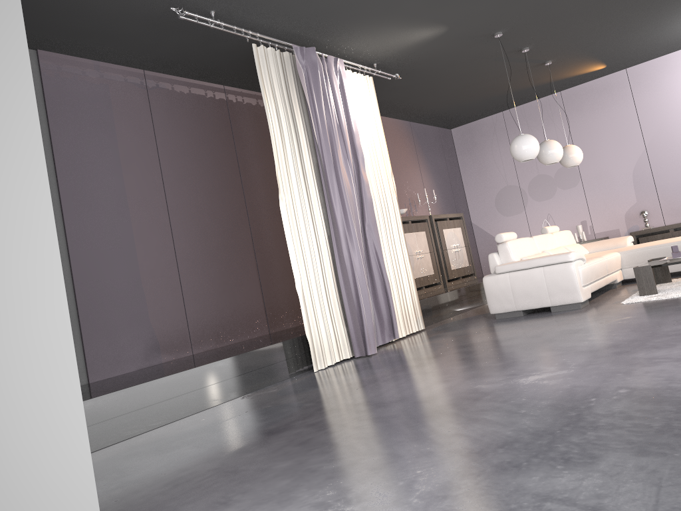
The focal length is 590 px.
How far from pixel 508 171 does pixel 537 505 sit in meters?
9.04

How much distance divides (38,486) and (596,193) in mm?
9011

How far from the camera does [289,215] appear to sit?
198 inches

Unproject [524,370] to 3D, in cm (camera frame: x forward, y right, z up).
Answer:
(329, 103, -81)

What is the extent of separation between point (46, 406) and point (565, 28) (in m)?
6.58

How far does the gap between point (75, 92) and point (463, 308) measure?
5019 millimetres

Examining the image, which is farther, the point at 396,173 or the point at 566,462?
the point at 396,173

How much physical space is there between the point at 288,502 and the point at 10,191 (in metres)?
1.42

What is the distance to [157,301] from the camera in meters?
5.14

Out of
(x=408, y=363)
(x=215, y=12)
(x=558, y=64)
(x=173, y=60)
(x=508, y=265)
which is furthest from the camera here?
(x=558, y=64)

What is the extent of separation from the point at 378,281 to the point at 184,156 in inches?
87.9

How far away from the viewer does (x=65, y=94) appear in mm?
4877

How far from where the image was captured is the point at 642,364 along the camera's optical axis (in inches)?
114

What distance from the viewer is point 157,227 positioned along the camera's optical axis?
5313 mm

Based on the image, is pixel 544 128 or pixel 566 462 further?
pixel 544 128

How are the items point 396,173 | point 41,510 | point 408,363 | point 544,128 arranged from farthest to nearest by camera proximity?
point 544,128, point 396,173, point 408,363, point 41,510

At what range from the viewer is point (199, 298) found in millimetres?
5503

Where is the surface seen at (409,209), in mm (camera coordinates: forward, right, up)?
(8944, 1045, 250)

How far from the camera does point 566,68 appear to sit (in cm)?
834

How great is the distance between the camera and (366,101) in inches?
251

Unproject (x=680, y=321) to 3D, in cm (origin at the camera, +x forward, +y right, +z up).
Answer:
(383, 221, -62)

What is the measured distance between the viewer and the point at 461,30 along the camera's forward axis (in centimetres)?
617

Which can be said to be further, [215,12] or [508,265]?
[508,265]
